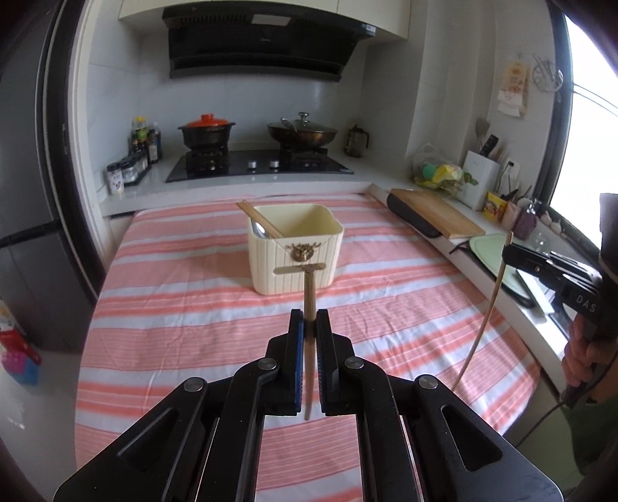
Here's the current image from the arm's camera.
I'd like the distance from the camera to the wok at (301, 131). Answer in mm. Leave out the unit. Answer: 861
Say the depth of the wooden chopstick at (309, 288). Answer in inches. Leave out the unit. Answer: 5.3
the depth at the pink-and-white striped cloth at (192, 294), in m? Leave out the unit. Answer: 0.412
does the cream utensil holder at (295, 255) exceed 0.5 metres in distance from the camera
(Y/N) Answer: N
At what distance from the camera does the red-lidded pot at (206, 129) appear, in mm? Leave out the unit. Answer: 782
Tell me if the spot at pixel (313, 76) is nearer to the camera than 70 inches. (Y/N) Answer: Y
